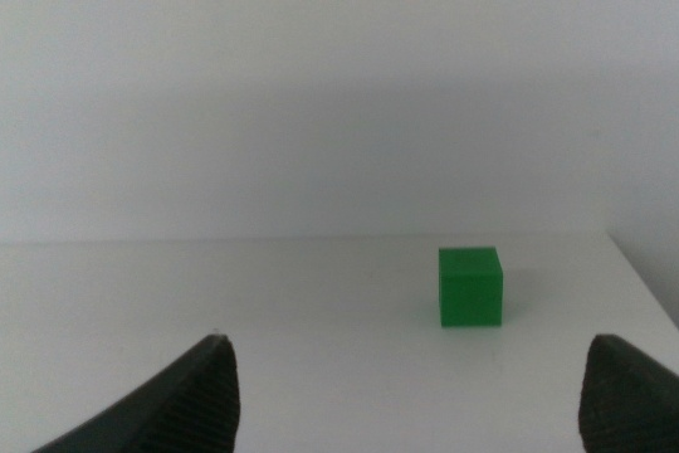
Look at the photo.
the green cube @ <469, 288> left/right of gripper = right
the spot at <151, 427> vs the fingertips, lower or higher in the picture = lower
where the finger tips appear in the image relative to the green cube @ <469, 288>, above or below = below
